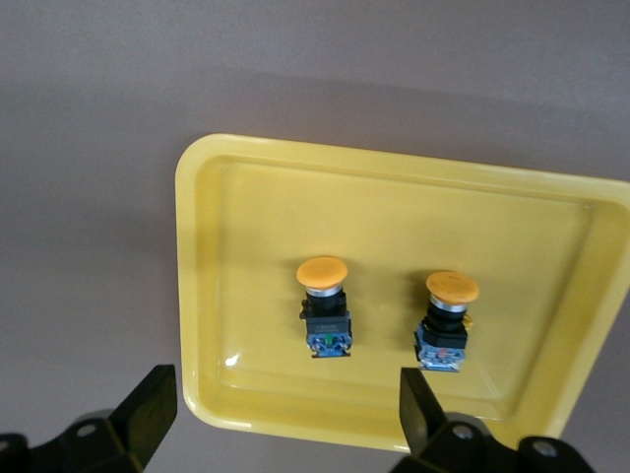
- Figure out whether the point at (547, 265) or the point at (513, 81) is nearer the camera. Return JSON.
- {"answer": "point at (513, 81)"}
- Figure out whether the point at (532, 251) or the point at (345, 50) is nearer the camera. Return JSON.
- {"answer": "point at (345, 50)"}
- At what distance from the camera does the point at (367, 112) appear? I need it in mm. A rough figure will do. Return JSON.
- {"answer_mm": 271}
- The point at (525, 114) is how far from the point at (345, 50)? I need it in mm. A rough figure will do. Return JSON.
- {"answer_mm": 133}
- I'd like the distance from the camera to the point at (142, 162). I need it in mm. A rough figure will do. Return JSON.
- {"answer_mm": 294}
- Between the point at (513, 81) and the point at (547, 265), what's the distance? I need it in mm. A rough figure will do. Return JSON.
- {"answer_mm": 146}
- How much is the distance from the point at (142, 162) to the point at (367, 112)? I need it in mm. A rough figure will do. Return JSON.
- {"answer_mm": 176}
